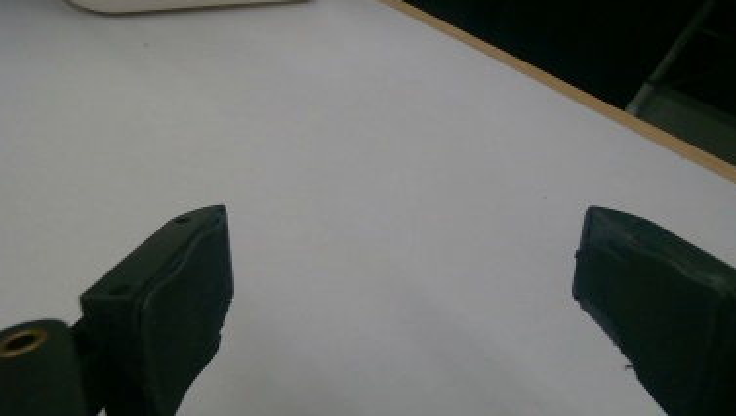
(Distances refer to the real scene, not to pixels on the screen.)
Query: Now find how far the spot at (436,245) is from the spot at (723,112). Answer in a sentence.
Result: The distance of the spot at (723,112) from the spot at (436,245) is about 160.5 cm.
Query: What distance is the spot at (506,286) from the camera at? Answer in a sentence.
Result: The distance from the camera to the spot at (506,286) is 20.4 cm.
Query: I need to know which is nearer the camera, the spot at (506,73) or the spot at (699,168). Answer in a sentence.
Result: Looking at the spot at (506,73) and the spot at (699,168), the camera sits closer to the spot at (699,168).
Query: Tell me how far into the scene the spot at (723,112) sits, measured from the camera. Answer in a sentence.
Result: The spot at (723,112) has a depth from the camera of 134.0 cm.
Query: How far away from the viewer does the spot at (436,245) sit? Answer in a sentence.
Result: Looking through the camera, the spot at (436,245) is about 21.4 cm away.
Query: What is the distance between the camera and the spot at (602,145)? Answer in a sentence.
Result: The range from the camera to the spot at (602,145) is 33.9 cm.
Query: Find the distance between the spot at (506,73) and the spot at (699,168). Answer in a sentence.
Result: Measured point to point, the spot at (506,73) and the spot at (699,168) are 18.2 cm apart.
